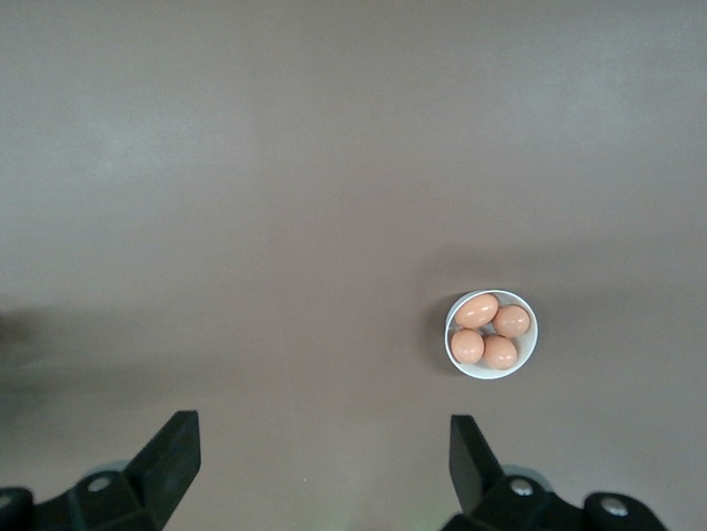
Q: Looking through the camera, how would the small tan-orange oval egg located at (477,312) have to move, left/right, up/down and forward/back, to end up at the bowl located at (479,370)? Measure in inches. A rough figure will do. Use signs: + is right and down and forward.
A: (+0, +3, +0)
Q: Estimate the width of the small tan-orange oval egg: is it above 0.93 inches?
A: yes
